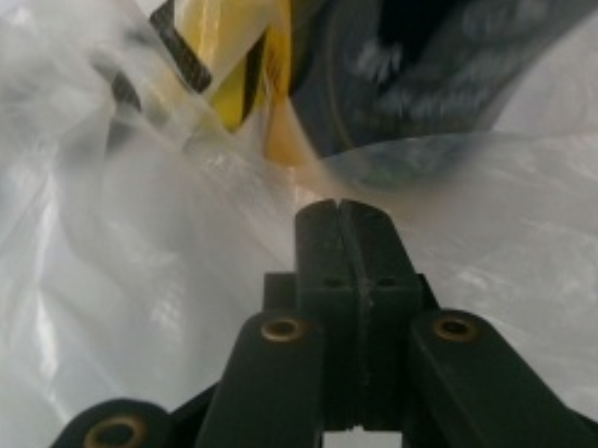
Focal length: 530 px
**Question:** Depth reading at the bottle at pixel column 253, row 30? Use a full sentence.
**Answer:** The camera sees the bottle at pixel column 253, row 30 at a depth of 112 mm.

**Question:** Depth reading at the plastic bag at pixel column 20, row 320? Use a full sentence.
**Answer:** The camera sees the plastic bag at pixel column 20, row 320 at a depth of 136 mm.

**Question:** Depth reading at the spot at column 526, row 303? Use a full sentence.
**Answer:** The camera sees the spot at column 526, row 303 at a depth of 144 mm.

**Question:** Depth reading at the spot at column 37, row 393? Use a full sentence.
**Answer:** The camera sees the spot at column 37, row 393 at a depth of 129 mm.

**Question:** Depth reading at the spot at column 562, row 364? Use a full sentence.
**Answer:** The camera sees the spot at column 562, row 364 at a depth of 136 mm.

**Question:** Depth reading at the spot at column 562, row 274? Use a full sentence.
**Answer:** The camera sees the spot at column 562, row 274 at a depth of 146 mm.

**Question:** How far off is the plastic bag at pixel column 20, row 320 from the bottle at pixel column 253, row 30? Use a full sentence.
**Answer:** A string stretched from the bottle at pixel column 253, row 30 to the plastic bag at pixel column 20, row 320 would measure 95 mm.

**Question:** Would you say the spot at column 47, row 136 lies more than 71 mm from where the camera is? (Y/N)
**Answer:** Y.

